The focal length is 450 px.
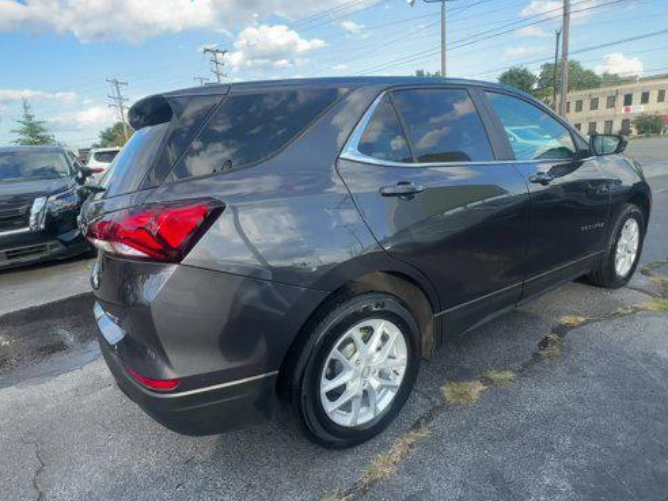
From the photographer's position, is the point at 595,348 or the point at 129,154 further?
the point at 595,348

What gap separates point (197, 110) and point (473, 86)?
70.5 inches

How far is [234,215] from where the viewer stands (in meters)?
1.75

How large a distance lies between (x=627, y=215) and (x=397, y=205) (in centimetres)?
284

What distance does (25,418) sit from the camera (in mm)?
2563

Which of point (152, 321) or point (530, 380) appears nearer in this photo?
point (152, 321)

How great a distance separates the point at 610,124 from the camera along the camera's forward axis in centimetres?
7107

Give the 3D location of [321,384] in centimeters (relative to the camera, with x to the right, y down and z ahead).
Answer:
(-6, 61, 206)

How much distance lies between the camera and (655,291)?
164 inches

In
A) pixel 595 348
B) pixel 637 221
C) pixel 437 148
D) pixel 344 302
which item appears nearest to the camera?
pixel 344 302

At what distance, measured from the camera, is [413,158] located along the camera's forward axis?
7.70 feet

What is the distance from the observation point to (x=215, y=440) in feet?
7.64

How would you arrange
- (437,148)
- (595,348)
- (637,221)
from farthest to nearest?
1. (637,221)
2. (595,348)
3. (437,148)

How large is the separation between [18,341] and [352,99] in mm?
3385

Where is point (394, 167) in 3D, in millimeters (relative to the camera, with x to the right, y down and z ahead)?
(296, -413, 2237)

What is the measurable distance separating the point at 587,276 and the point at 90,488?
4079 millimetres

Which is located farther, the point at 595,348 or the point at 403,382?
the point at 595,348

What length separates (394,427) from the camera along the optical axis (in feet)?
7.90

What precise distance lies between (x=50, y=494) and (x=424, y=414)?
184 centimetres

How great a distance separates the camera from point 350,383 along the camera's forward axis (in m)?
2.20

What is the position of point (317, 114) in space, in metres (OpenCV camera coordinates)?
(-0.08, -0.64, 2.08)

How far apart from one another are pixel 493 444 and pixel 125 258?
1.91 m

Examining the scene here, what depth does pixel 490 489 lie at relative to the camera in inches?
79.1
